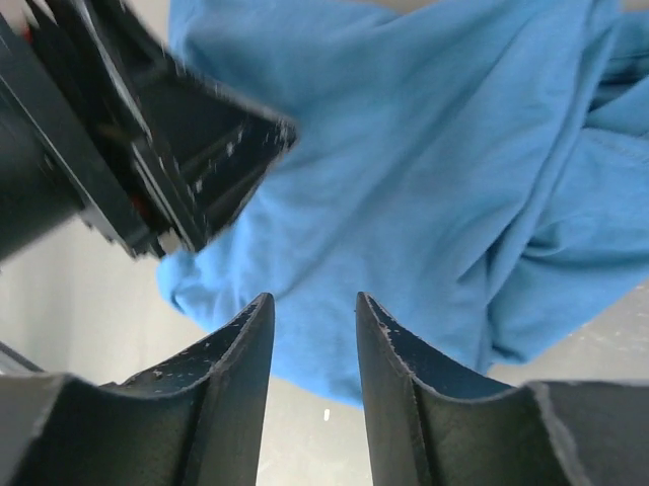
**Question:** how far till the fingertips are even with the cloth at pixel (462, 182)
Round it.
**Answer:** 6 centimeters

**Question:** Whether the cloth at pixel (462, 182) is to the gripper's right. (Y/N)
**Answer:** Y

